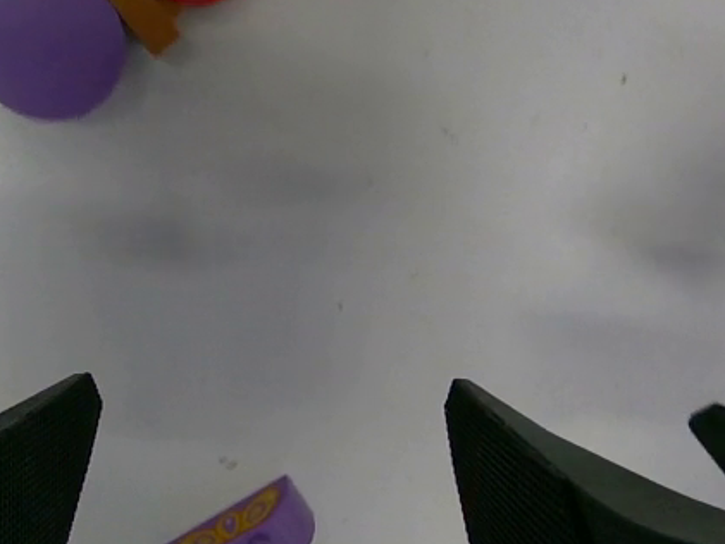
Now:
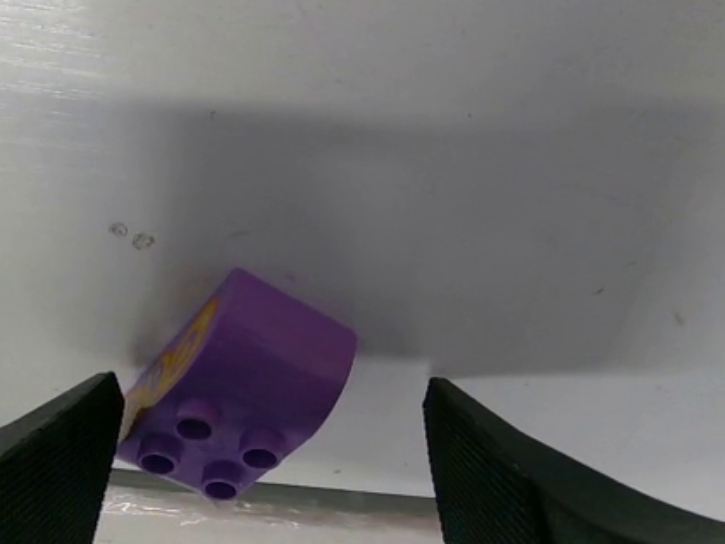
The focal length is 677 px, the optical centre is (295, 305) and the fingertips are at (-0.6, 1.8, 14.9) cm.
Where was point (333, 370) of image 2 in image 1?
[312, 522]
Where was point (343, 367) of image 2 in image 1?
[315, 519]
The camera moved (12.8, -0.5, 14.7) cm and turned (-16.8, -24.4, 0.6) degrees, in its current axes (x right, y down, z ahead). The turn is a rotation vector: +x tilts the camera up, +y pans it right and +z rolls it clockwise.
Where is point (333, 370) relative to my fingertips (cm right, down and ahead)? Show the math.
Match in image 1: (312, 522)
Lens distortion: small
Without the rotation = (312, 522) rotated by (16.8, 24.4, -0.6) degrees = (617, 323)
Disparity in x = 617 - 333 = 284 px
Pixels from centre = 617 - 295 = 322 px
Depth = (focal length * move right - pixels from centre * move ahead) / disparity = (677 * 12.8 - 322 * 14.7) / 284 = (8665.6 - 4733.4) / 284 = 3932.2 / 284 = 13.8 cm
Right of the camera = (x - centre x) * depth / focal length = (333 - 295) * 13.8 / 677 = 0.8 cm
Down from the camera = (y - centre y) * depth / focal length = (370 - 305) * 13.8 / 677 = 1.3 cm
From the fingertips = (right, down, depth) - fingertips = (0.8, 1.3, 13.8) - (-0.6, 1.8, 14.9) = (1.4, -0.5, -1.1) cm
Would closing now pinch that exact spot? maybe
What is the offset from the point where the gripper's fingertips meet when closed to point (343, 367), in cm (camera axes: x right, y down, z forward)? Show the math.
Match in image 1: (315, 519)
Lens distortion: small
Without the rotation = (315, 519) rotated by (16.8, 24.4, -0.6) degrees = (621, 321)
Disparity in x = 621 - 343 = 278 px
Pixels from centre = 621 - 295 = 326 px
Depth = (focal length * move right - pixels from centre * move ahead) / disparity = (677 * 12.8 - 326 * 14.7) / 278 = (8665.6 - 4792.2) / 278 = 3873.4 / 278 = 13.9 cm
Right of the camera = (x - centre x) * depth / focal length = (343 - 295) * 13.9 / 677 = 1.0 cm
Down from the camera = (y - centre y) * depth / focal length = (367 - 305) * 13.9 / 677 = 1.3 cm
From the fingertips = (right, down, depth) - fingertips = (1.0, 1.3, 13.9) - (-0.6, 1.8, 14.9) = (1.6, -0.5, -1.0) cm
Would closing now pinch that exact spot? maybe
